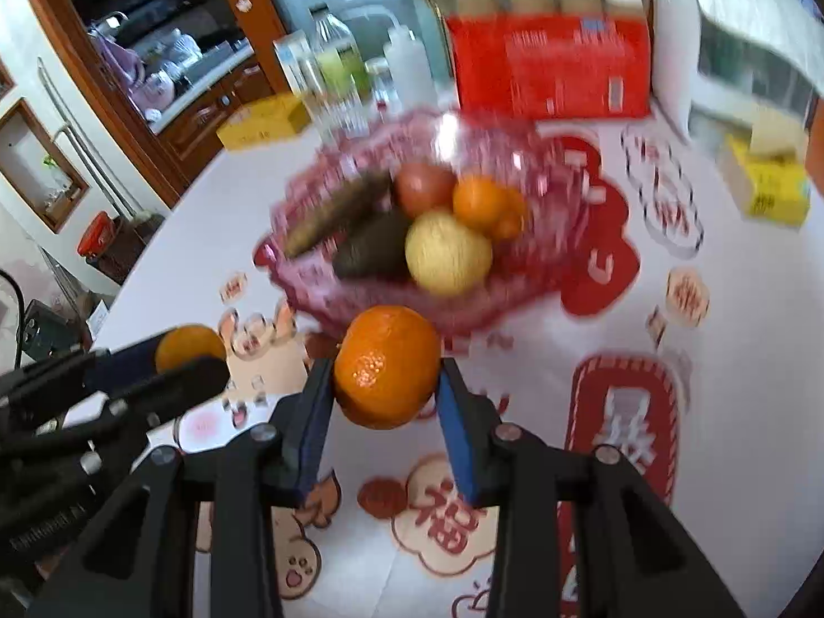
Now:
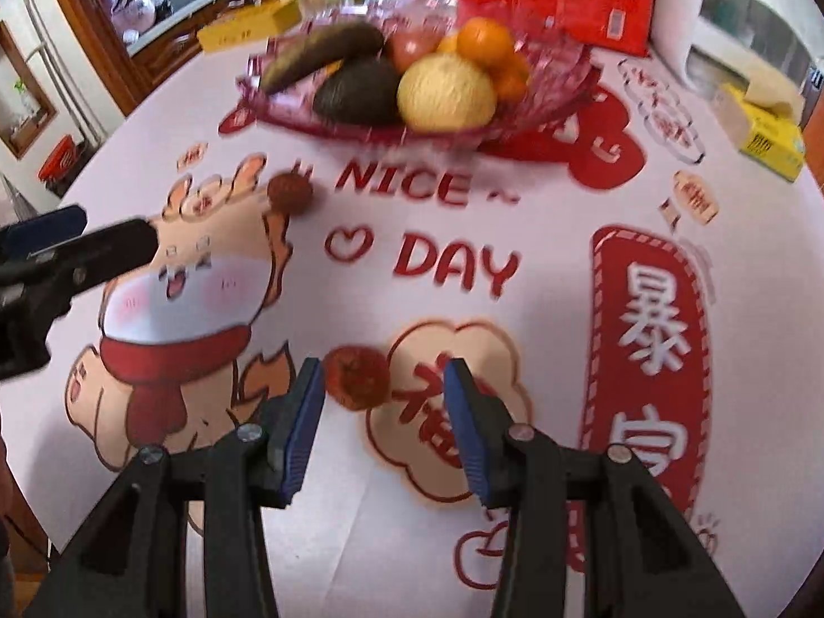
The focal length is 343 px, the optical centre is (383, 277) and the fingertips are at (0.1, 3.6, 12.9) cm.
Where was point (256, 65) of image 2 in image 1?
[279, 226]
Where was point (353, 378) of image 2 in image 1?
[380, 499]
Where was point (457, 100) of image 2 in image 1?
[455, 269]
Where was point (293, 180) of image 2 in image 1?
[324, 339]
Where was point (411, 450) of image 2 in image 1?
[422, 543]
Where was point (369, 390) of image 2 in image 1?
[393, 504]
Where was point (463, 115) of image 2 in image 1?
[461, 280]
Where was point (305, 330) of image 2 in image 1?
[344, 462]
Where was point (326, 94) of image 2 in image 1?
[343, 259]
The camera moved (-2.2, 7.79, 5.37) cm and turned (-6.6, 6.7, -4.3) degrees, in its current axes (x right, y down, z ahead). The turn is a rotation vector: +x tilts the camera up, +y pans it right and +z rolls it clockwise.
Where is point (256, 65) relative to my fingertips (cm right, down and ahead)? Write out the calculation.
Same point in image 1: (279, 226)
Lens distortion: too large to triangulate
Estimated depth: about 22.8 cm
Right of the camera: about -10.4 cm
Down from the camera: about -17.3 cm
From the fingertips = (right, down, depth) - fingertips = (-10.4, -17.3, 22.8) - (0.1, 3.6, 12.9) = (-10.5, -20.9, 9.9) cm
Would closing now pinch that exact spot? no
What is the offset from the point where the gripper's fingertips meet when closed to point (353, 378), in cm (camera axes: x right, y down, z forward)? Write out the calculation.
Same point in image 1: (380, 499)
Lens distortion: too large to triangulate
Estimated depth: about 14.3 cm
Right of the camera: about -1.3 cm
Down from the camera: about 4.4 cm
From the fingertips = (right, down, depth) - fingertips = (-1.3, 4.4, 14.3) - (0.1, 3.6, 12.9) = (-1.4, 0.8, 1.4) cm
Would closing now pinch that exact spot? maybe
